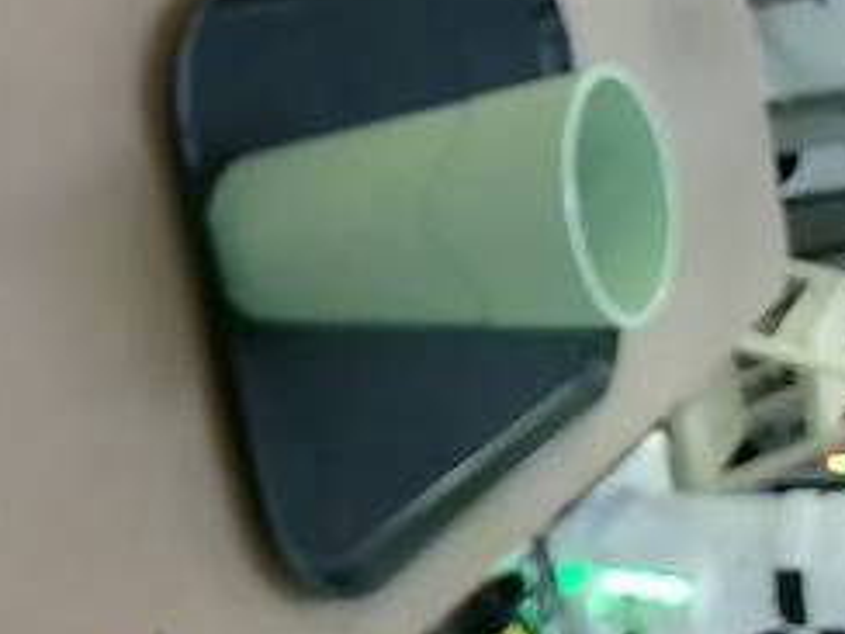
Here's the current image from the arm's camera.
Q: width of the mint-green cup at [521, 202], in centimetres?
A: 7.3
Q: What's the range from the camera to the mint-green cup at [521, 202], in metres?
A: 0.389
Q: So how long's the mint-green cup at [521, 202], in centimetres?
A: 17.2
